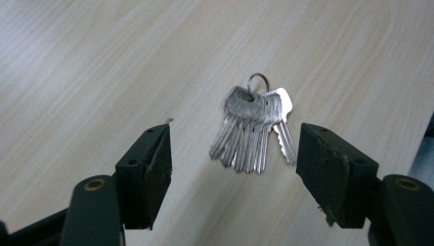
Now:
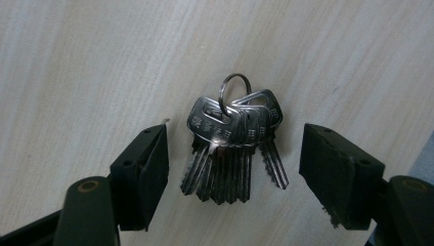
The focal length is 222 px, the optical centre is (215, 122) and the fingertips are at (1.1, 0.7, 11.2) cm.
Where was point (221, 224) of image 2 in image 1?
[237, 193]
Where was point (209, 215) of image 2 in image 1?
[227, 182]
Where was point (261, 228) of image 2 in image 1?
[273, 205]
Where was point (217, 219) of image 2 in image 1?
[234, 187]
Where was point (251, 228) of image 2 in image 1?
[263, 202]
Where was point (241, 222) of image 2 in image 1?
[254, 193]
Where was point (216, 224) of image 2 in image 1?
[232, 192]
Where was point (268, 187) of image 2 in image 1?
[280, 164]
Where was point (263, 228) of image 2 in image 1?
[275, 205]
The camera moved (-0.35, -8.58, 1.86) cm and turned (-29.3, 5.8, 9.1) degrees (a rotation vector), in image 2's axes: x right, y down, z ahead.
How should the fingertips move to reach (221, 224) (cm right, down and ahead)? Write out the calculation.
Match in image 1: (237, 193)
Lens distortion: small
Corrected for the turn = (237, 193) rotated by (29.3, -5.8, -9.1) degrees = (215, 74)
Disparity in y = 74 - 224 = -150 px
Pixels from centre = 74 - 122 = -48 px
Depth = (focal length * move down - pixels from centre * move ahead) / disparity = (222 * (-8.58) - (-48) * 1.86) / (-150) = (-1904.76 - (-89.28)) / (-150) = -1815.48 / (-150) = 12.1 cm
Right of the camera = (x - centre x) * depth / focal length = (221 - 215) * 12.1 / 222 = 0.3 cm
Down from the camera = (y - centre y) * depth / focal length = (224 - 122) * 12.1 / 222 = 5.6 cm
From the fingertips = (right, down, depth) - fingertips = (0.3, 5.6, 12.1) - (1.1, 0.7, 11.2) = (-0.8, 4.9, 0.9) cm
If I closed now, would that point be between the fingertips? no
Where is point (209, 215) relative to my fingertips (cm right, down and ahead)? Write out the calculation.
Match in image 1: (227, 182)
Lens distortion: small
Corrected for the turn = (227, 182) rotated by (29.3, -5.8, -9.1) degrees = (204, 65)
Disparity in y = 65 - 215 = -150 px
Pixels from centre = 65 - 122 = -57 px
Depth = (focal length * move down - pixels from centre * move ahead) / disparity = (222 * (-8.58) - (-57) * 1.86) / (-150) = (-1904.76 - (-106.02)) / (-150) = -1798.74 / (-150) = 12.0 cm
Right of the camera = (x - centre x) * depth / focal length = (209 - 215) * 12.0 / 222 = -0.3 cm
Down from the camera = (y - centre y) * depth / focal length = (215 - 122) * 12.0 / 222 = 5.0 cm
From the fingertips = (right, down, depth) - fingertips = (-0.3, 5.0, 12.0) - (1.1, 0.7, 11.2) = (-1.4, 4.3, 0.8) cm
If I closed now, would that point be between the fingertips? no
